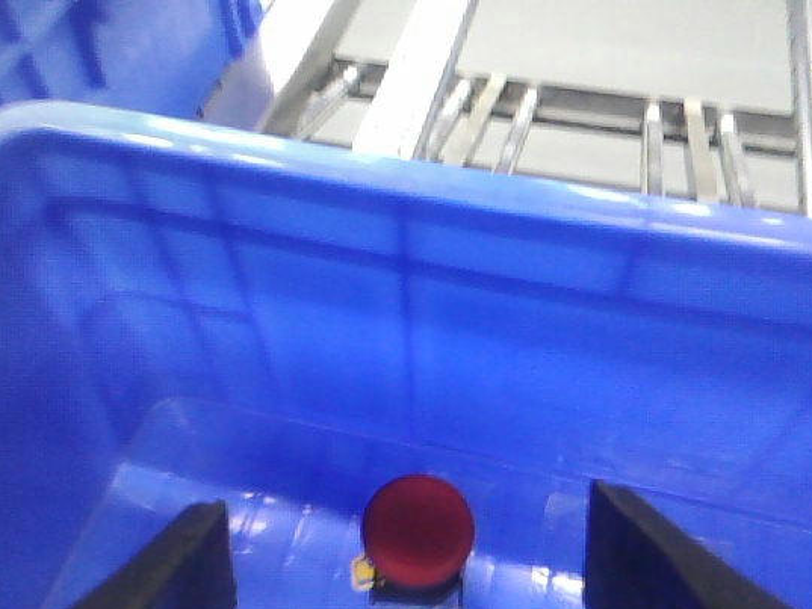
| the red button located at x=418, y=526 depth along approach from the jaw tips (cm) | 10.5 |
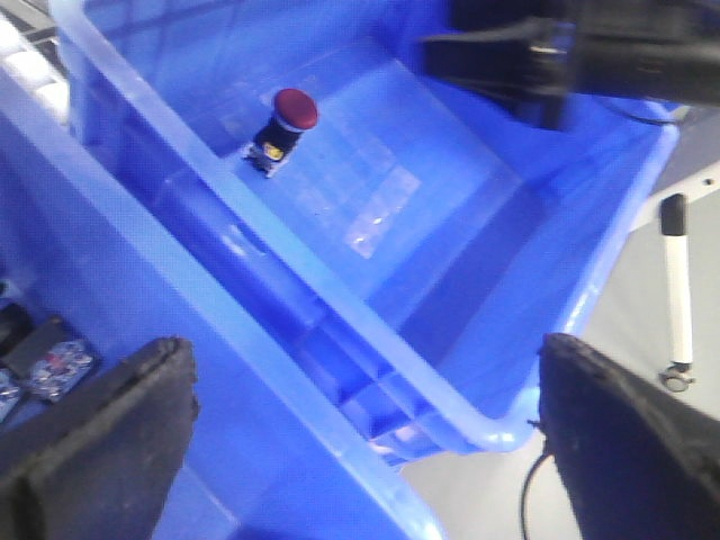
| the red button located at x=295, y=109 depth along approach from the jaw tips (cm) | 34.8 |
